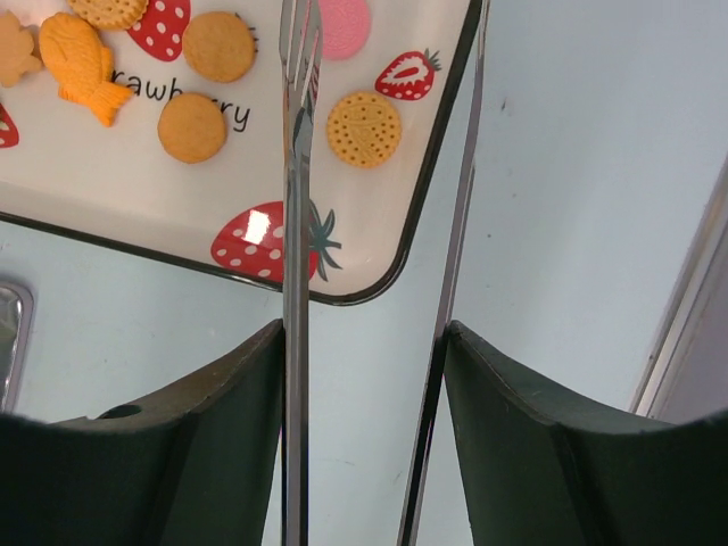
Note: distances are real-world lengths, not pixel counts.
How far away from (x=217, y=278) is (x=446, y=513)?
26.5cm

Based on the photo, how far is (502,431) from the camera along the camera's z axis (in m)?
0.084

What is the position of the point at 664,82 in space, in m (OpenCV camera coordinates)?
(0.205, -0.134, 0.304)

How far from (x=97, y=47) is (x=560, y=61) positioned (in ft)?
0.959

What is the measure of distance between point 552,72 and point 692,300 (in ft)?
0.688

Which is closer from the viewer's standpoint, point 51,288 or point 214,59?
point 214,59

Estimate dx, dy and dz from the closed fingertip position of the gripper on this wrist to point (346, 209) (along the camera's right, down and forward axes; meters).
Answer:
(-0.014, -0.062, 0.154)

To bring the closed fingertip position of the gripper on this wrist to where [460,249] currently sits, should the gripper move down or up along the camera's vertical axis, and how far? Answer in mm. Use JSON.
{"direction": "up", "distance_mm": 36}

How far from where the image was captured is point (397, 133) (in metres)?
0.287

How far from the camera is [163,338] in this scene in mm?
317

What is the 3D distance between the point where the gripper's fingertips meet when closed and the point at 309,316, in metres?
0.176

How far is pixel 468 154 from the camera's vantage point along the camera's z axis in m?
0.305

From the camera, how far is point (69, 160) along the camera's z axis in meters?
0.284

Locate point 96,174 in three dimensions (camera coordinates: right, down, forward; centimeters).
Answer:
(-17.8, -6.6, 28.7)

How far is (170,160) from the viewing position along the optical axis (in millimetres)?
289

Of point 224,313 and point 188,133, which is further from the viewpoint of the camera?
point 224,313

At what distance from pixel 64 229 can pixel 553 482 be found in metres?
0.316

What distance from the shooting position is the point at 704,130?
313 mm

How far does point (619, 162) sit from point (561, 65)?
0.080 metres

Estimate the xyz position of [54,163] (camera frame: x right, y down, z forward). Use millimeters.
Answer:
(-203, -73, 284)

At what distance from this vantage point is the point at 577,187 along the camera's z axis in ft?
1.033

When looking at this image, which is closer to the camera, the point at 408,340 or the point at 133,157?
the point at 133,157

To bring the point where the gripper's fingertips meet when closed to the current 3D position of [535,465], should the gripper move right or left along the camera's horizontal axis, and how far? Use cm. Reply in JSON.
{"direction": "right", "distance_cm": 2.7}

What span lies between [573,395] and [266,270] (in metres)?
0.243

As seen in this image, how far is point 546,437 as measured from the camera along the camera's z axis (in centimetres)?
6.3
